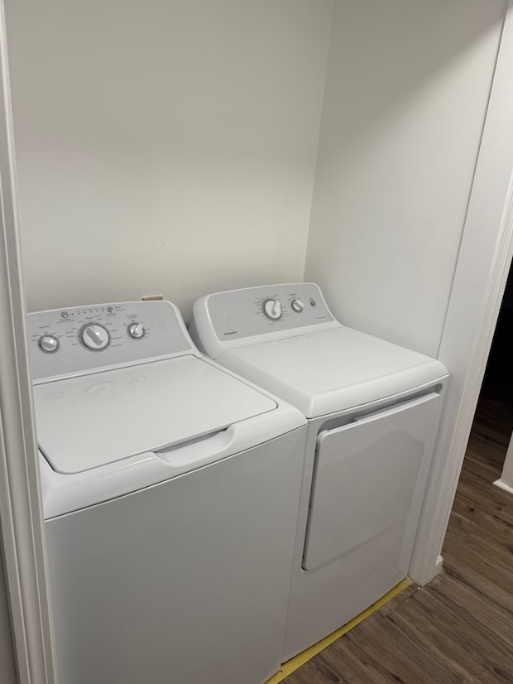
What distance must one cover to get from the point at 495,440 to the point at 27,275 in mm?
2644

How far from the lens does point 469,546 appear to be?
2039 mm

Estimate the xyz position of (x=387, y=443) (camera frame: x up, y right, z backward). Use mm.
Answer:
(-297, 385, -1455)

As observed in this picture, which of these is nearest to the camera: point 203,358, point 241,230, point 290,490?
point 290,490

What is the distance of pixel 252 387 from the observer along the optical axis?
1327 millimetres

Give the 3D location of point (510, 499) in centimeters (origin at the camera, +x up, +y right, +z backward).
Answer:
(-75, 121, -236)

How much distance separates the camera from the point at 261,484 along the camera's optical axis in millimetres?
1158

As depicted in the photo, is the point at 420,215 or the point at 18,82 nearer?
the point at 18,82

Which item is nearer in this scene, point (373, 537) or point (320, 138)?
point (373, 537)

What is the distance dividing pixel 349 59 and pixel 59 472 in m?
1.66

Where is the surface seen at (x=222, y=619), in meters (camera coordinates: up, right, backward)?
(-0.68, -0.08, -1.21)

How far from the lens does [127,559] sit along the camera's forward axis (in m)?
0.97

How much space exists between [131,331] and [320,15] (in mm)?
1324

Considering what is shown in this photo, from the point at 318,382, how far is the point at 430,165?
31.2 inches

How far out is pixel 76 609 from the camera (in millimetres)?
935

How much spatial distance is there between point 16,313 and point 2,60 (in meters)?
0.29

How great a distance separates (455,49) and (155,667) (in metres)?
1.81

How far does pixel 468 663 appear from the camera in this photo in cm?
155

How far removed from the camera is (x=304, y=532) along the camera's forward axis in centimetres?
135

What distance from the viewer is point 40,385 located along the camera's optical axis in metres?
1.25

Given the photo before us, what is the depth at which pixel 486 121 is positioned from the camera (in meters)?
1.40

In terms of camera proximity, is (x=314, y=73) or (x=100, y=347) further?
(x=314, y=73)

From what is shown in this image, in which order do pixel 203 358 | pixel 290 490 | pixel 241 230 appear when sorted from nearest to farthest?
1. pixel 290 490
2. pixel 203 358
3. pixel 241 230
